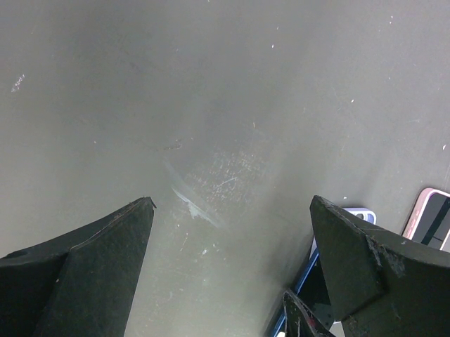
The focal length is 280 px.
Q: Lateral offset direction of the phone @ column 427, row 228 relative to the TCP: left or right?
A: Right
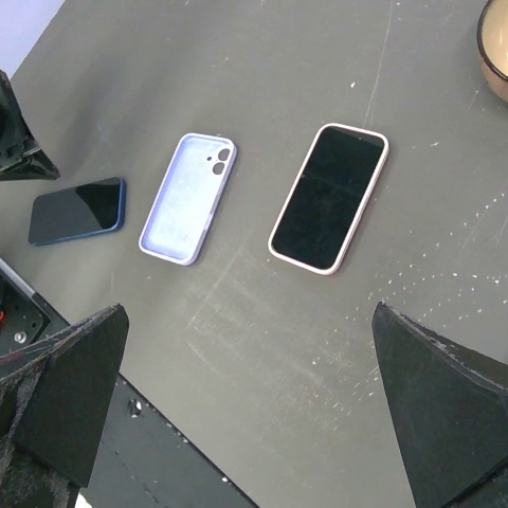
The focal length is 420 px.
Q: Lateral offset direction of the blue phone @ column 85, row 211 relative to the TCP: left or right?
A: Left
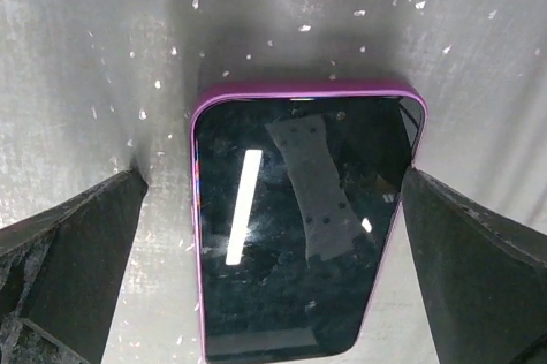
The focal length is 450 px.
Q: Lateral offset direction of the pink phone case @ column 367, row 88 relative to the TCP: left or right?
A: Right
